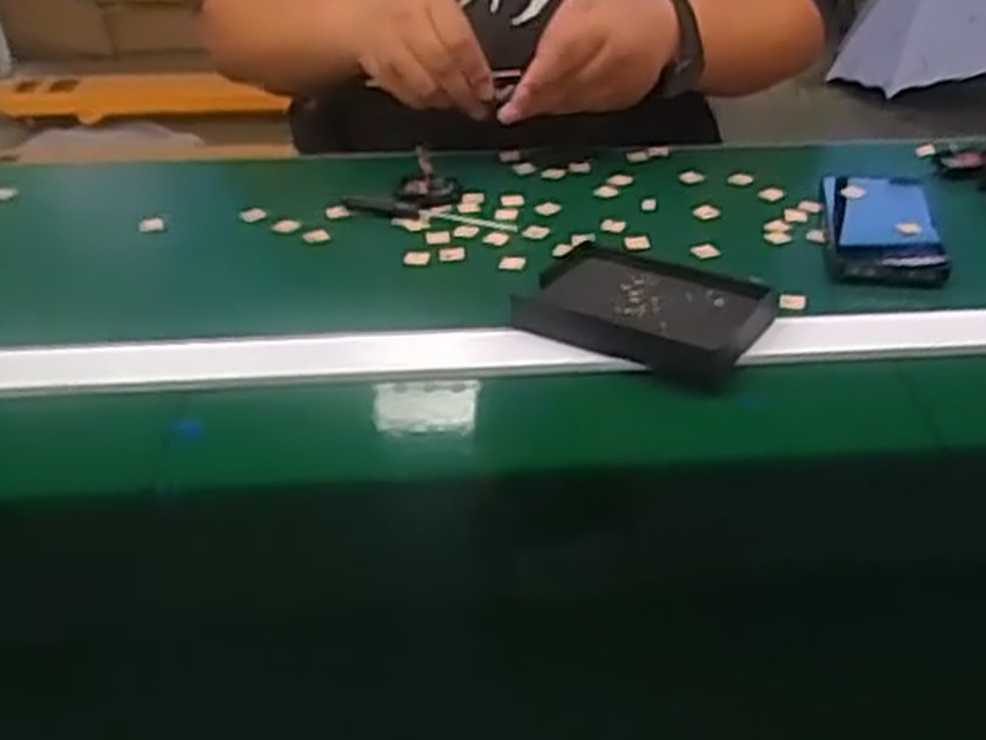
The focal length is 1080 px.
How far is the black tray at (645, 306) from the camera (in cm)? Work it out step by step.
Opposite edges: (539, 277), (760, 338)
Physical size ~ 14.1 cm
Size in pixels = sqrt((760 - 539)**2 + (338 - 277)**2) = 229 px
Distance = focal length * physical size / size in pixels = 1080 * 14.1 / 229 = 66.5 cm
